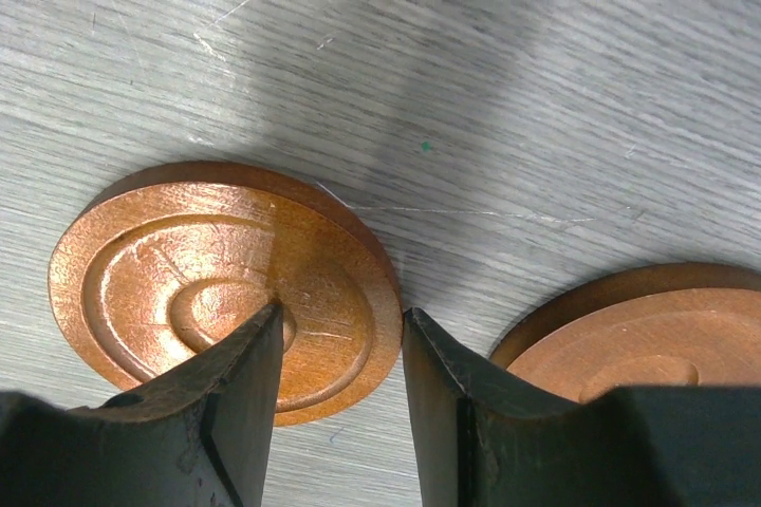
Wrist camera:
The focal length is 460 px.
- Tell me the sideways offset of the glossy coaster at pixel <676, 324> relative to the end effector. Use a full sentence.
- The lateral shift required before the jaws line up with the glossy coaster at pixel <676, 324> is 4.1 inches to the right.
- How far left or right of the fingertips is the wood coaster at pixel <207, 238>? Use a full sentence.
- Compared with the fingertips, the wood coaster at pixel <207, 238> sits off to the side by 1.4 inches to the left.
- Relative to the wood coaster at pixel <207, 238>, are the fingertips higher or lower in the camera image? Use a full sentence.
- In the camera image, the fingertips appear lower than the wood coaster at pixel <207, 238>.
